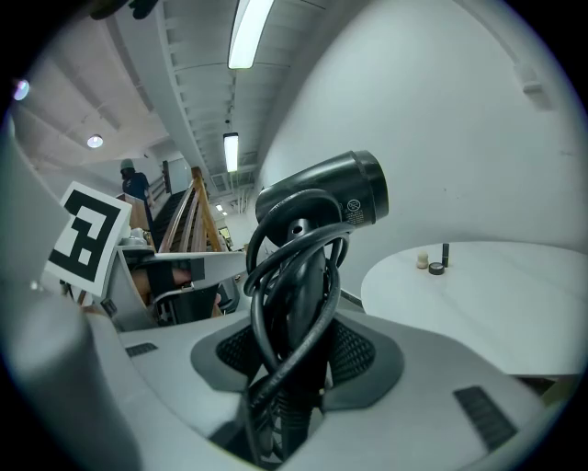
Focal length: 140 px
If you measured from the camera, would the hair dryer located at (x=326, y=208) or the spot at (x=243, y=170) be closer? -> The hair dryer located at (x=326, y=208), I think.
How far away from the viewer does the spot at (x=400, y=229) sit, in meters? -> About 0.709 m from the camera.
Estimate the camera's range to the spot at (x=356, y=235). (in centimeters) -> That's 106.0 cm.
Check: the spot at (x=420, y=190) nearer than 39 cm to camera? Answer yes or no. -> no
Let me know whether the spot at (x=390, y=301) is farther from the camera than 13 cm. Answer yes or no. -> yes
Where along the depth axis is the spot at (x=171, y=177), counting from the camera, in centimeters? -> It's 270.0 cm away.
